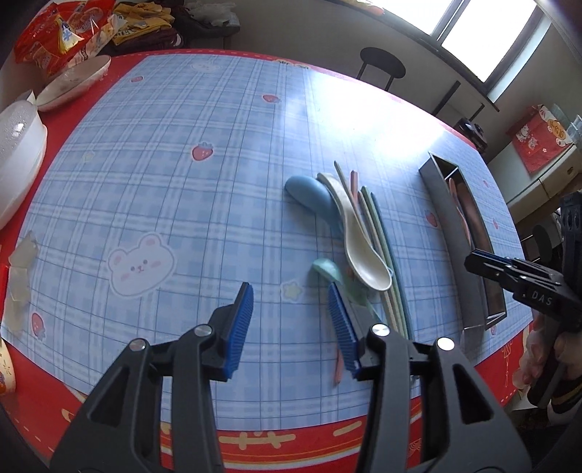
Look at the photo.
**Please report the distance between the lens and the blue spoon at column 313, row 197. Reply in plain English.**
Estimated at 8.7 inches.

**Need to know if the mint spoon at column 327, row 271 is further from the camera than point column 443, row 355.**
yes

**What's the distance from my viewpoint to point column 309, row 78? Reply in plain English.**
It's 15.3 inches away.

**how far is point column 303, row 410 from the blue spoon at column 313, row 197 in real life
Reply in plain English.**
Just about 7.8 inches.

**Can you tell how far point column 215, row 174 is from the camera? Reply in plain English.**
8.7 inches or so.

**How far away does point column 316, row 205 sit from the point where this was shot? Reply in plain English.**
8.7 inches from the camera.

